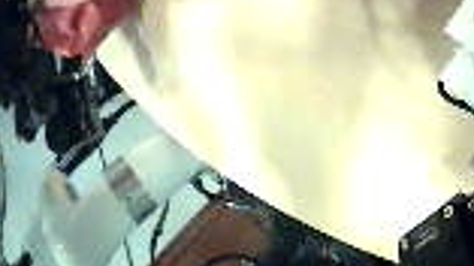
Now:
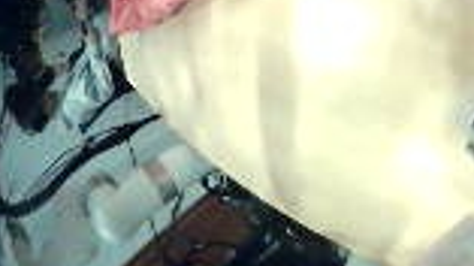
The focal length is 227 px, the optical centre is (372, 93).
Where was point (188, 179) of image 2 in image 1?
[171, 182]
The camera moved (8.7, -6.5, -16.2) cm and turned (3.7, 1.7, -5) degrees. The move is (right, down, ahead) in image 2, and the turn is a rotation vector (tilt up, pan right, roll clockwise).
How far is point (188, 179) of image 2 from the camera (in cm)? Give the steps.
In image 1: (171, 182)
Lens distortion: too large to triangulate
Depth ~ 38.7 cm
